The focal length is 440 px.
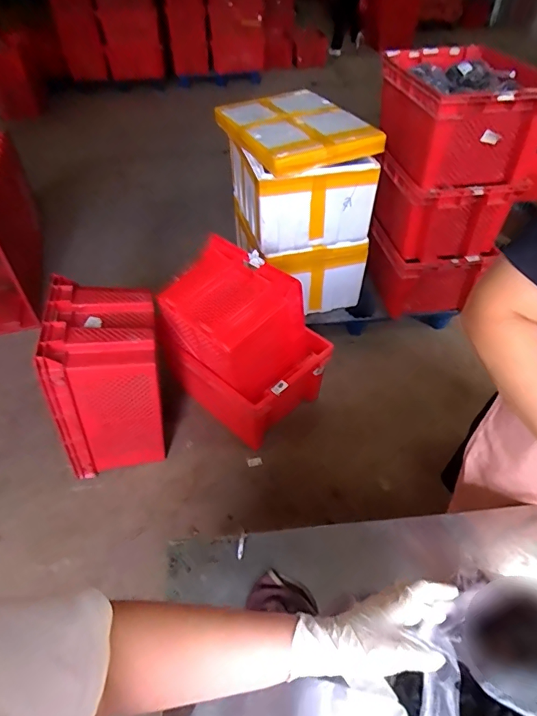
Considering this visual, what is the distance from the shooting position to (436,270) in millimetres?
1651

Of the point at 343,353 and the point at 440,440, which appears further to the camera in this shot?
the point at 343,353

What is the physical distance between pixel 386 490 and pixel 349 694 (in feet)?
3.370

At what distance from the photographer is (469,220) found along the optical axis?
4.896ft

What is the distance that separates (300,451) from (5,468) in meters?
1.018

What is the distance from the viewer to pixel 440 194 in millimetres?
1400

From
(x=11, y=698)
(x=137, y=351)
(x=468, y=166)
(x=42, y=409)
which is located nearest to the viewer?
(x=11, y=698)

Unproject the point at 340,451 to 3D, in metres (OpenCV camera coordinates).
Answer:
(0.247, 0.322, 1.515)

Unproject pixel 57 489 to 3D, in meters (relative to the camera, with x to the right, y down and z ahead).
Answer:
(-0.711, 0.442, 1.468)

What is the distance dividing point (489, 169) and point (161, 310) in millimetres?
1126

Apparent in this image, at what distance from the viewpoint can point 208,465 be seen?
1.491 m

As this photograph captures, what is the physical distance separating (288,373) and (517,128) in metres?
1.000

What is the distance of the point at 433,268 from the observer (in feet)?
5.382

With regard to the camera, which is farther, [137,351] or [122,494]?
[122,494]

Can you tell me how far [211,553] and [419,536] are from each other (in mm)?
300

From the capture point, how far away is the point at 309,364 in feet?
4.757

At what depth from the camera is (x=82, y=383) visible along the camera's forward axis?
47.05 inches

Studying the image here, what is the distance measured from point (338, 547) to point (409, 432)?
38.47 inches

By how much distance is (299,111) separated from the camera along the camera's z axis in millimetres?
1591

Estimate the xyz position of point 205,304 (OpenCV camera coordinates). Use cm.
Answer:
(-19.1, -16.2, 133.3)

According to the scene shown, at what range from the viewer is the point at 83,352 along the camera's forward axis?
117.5 centimetres

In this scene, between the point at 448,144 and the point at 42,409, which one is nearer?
the point at 448,144

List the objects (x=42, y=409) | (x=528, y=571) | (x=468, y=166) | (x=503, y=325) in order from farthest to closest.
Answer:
(x=42, y=409) → (x=468, y=166) → (x=528, y=571) → (x=503, y=325)
